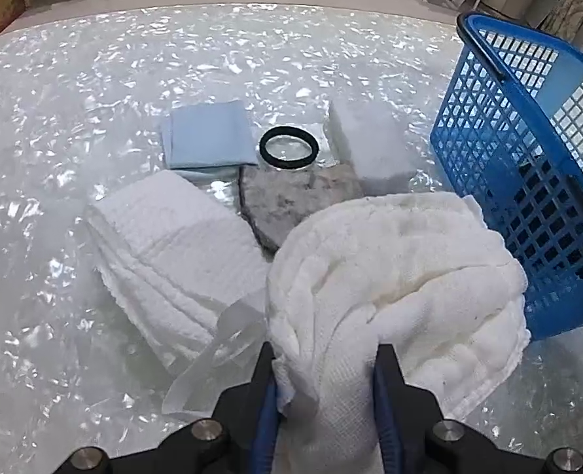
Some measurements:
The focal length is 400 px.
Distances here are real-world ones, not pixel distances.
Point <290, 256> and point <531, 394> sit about 24 cm from each other.
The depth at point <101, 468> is 6 cm.
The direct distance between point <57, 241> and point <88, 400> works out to 12 cm.
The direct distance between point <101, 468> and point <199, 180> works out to 25 cm.
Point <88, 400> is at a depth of 21 cm.
